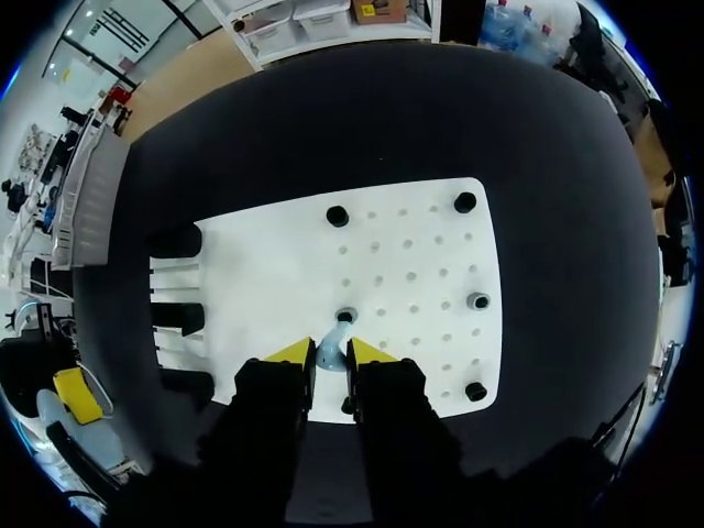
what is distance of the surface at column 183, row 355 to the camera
163 mm
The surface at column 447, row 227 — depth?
133 mm
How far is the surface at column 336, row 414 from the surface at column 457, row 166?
193 mm
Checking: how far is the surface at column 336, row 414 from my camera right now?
133 mm
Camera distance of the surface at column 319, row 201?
151 mm
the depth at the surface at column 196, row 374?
145 mm
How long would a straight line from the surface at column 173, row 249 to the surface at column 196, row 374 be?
102 mm
